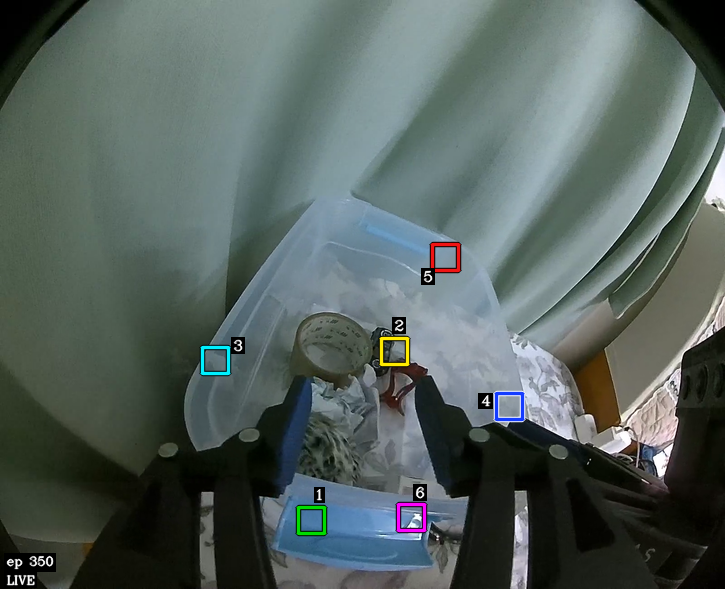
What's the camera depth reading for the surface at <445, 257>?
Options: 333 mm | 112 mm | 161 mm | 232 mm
333 mm
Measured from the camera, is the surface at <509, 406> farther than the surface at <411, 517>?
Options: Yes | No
Yes
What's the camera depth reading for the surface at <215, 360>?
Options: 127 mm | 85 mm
127 mm
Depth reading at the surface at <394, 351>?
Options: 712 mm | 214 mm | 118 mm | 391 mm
391 mm
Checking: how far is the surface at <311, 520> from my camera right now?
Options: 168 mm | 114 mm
114 mm
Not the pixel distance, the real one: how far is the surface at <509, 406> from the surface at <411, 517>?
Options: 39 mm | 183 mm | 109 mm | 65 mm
109 mm
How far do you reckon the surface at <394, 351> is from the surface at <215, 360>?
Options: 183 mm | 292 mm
292 mm
